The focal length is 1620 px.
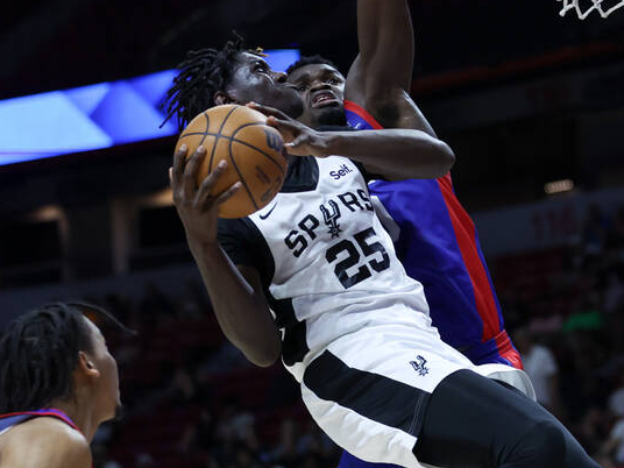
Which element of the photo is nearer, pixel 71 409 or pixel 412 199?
pixel 71 409

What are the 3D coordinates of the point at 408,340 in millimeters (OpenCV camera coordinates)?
(239, 264, 4037)

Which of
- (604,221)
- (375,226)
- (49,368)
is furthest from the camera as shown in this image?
(604,221)

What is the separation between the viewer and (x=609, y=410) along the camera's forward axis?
50.3ft

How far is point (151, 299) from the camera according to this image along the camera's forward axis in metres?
22.4

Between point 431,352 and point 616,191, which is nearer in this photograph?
point 431,352

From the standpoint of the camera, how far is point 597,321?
17239mm

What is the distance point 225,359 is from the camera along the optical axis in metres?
20.9

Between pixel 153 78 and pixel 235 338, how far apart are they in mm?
16793

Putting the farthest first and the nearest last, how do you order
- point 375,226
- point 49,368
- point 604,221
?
point 604,221 > point 375,226 > point 49,368

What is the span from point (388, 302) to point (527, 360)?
1197 cm

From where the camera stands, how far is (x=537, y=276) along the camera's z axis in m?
20.6

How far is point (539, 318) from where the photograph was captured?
18.5 m

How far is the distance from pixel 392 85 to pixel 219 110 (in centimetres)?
84

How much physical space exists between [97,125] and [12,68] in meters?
1.52

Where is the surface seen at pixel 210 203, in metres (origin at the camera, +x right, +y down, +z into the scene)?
(-0.23, -0.07, 3.71)

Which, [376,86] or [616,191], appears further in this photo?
[616,191]

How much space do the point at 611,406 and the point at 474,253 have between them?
10995mm

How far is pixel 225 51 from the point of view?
4464 millimetres

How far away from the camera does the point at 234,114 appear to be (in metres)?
3.75

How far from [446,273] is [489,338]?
0.77ft

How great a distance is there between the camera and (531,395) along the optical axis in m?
4.24

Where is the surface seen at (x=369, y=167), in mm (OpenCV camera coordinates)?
(144, -167, 4063)
